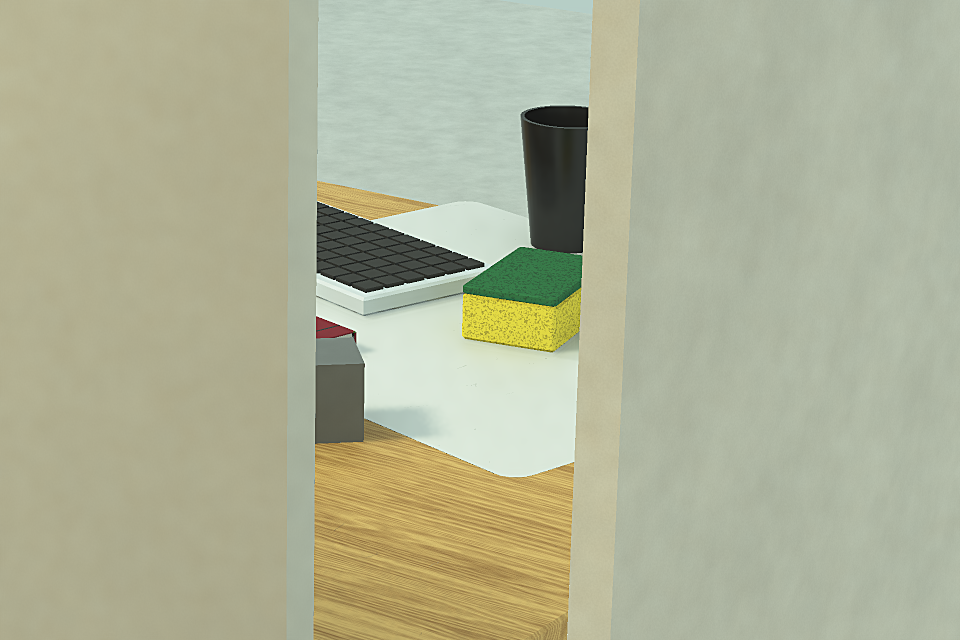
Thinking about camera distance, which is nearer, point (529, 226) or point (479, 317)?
point (479, 317)

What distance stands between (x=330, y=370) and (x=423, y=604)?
25.0 centimetres

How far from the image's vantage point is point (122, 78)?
111.0 cm

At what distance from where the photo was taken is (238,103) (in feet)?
3.538

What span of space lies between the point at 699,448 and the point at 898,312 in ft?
0.643

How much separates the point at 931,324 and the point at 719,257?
24.6 centimetres

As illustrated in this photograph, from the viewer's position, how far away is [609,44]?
0.973 m

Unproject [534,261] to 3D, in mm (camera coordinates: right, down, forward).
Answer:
(39, -42, 1855)

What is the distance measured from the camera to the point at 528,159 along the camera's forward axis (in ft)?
6.568

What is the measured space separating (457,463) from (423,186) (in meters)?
3.705

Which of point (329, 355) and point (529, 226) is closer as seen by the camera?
point (329, 355)

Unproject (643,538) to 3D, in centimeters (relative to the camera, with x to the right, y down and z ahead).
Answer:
(6.6, 8.8, 104.9)

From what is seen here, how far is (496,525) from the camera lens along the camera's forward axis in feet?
4.895

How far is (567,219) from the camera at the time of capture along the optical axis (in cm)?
200.2

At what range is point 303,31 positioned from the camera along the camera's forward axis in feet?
3.488

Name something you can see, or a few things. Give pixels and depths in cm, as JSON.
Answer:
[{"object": "sponge", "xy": [525, 300], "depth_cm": 178.1}]

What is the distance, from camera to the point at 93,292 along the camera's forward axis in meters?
1.150
